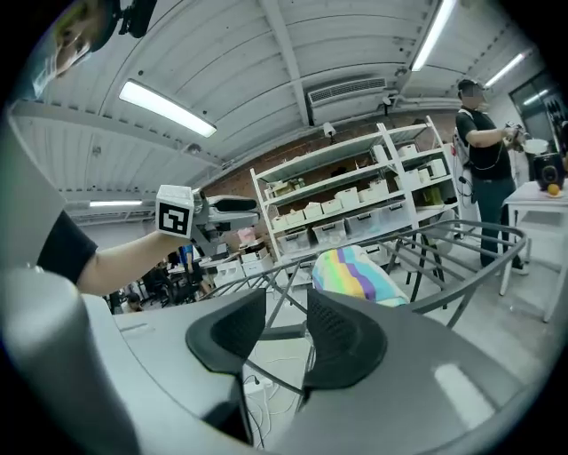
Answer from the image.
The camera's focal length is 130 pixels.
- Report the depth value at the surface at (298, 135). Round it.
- 219 centimeters.
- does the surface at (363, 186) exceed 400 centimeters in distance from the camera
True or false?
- False.
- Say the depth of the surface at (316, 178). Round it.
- 227 centimeters.
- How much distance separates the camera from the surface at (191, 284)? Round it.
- 212 centimeters.
